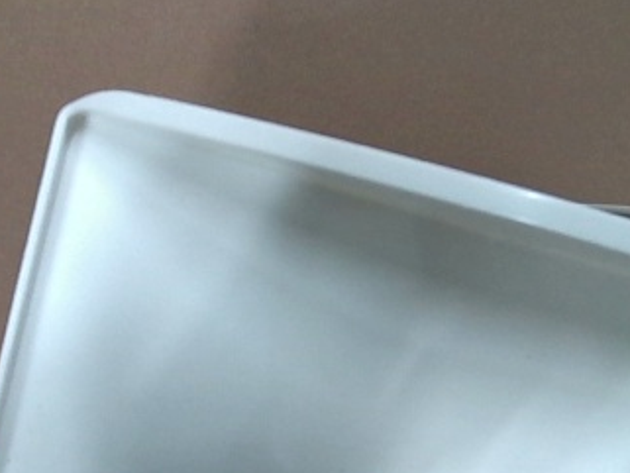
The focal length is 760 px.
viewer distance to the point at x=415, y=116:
9.6 in
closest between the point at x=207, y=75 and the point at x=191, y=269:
the point at x=191, y=269
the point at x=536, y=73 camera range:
9.9 in
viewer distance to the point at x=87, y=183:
5.6 in
